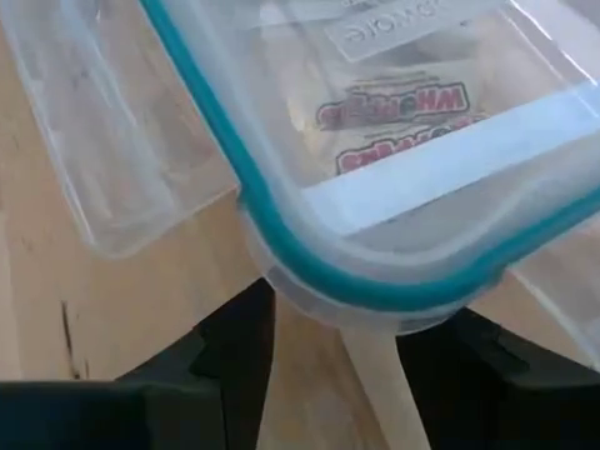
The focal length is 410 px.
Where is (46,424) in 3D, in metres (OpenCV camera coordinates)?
(-0.022, 0.018, 0.035)

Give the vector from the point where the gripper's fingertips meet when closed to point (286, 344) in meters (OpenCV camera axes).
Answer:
(-0.014, 0.017, 0.012)

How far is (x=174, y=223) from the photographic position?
0.441 feet

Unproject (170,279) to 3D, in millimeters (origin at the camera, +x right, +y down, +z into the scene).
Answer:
(-40, 17, 126)

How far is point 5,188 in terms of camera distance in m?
0.13

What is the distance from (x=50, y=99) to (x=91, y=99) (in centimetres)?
1.5

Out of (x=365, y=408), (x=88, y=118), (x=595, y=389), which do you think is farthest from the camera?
(x=88, y=118)

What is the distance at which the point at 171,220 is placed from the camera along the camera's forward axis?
0.14 metres

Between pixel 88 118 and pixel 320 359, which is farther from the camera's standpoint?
pixel 88 118

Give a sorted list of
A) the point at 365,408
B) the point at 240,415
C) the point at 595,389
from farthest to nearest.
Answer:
the point at 365,408
the point at 240,415
the point at 595,389

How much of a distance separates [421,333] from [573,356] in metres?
0.08

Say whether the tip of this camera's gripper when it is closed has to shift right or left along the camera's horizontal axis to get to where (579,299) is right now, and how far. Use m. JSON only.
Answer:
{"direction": "right", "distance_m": 0.084}

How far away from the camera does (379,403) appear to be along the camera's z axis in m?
0.12

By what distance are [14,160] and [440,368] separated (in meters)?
0.15

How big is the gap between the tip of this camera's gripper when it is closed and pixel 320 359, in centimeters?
2.4

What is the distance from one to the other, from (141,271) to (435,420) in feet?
0.30

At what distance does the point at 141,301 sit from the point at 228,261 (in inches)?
1.12

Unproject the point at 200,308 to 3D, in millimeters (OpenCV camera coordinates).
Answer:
(-30, 25, 123)

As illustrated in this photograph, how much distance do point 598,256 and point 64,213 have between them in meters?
0.18

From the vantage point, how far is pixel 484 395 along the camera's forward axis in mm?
64

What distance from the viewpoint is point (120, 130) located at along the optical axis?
14.8cm

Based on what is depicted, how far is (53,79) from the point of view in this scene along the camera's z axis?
154mm

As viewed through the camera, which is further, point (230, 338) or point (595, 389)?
point (230, 338)

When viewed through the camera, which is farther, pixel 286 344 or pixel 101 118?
pixel 101 118

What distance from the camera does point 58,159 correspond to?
0.14 m

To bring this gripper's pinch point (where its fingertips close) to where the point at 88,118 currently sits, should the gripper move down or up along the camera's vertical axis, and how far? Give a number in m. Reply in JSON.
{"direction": "up", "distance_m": 0.058}

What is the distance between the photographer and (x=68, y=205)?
0.438 feet
